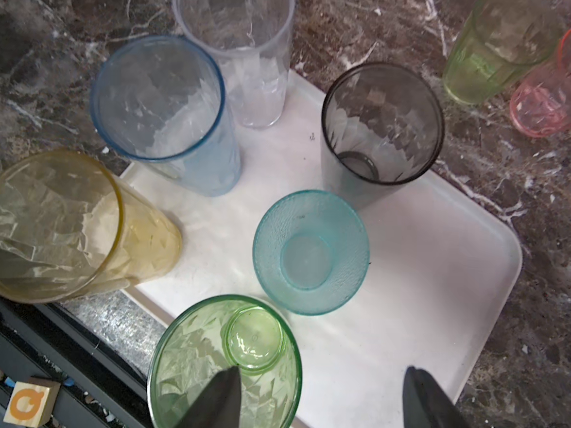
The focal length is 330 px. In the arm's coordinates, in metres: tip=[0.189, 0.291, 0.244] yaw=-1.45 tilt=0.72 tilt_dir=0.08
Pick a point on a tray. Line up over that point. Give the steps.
Tray: at (419, 316)
Going straight down, the gripper lands at: (307, 321)
Error right in the picture ≈ 0.112 m
Error up in the picture ≈ 0.003 m
Picture right, in the arm's axes = (cos(yaw), sin(yaw)) = (cos(-1.45), sin(-1.45)) = (0.121, -0.993)
Picture up, in the arm's axes = (-sin(yaw), cos(yaw)) = (0.993, 0.121)
Move = error right * picture right + error up * picture up = 0.112 * (0.121, -0.993) + 0.003 * (0.993, 0.121) = (0.017, -0.111) m
New position = tip + move = (0.189, 0.291) + (0.017, -0.111) = (0.206, 0.180) m
Distance to move = sqrt(0.017^2 + (-0.111)^2) = 0.112 m
Lined up already (within 0.02 m)? 0.112 >= 0.02, so no
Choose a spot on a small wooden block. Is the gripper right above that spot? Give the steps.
Small wooden block: at (33, 398)
Going straight down, the gripper lands at: (307, 321)
Error right in the picture ≈ -0.234 m
Error up in the picture ≈ -0.055 m
Picture right, in the arm's axes = (cos(yaw), sin(yaw)) = (cos(-1.45), sin(-1.45)) = (0.121, -0.993)
Picture up, in the arm's axes = (-sin(yaw), cos(yaw)) = (0.993, 0.121)
Move = error right * picture right + error up * picture up = -0.234 * (0.121, -0.993) + (-0.055) * (0.993, 0.121) = (-0.083, 0.226) m
New position = tip + move = (0.189, 0.291) + (-0.083, 0.226) = (0.106, 0.517) m
Distance to move = sqrt((-0.083)^2 + 0.226^2) = 0.241 m
Lined up (within 0.02 m)? 0.241 >= 0.02, so no
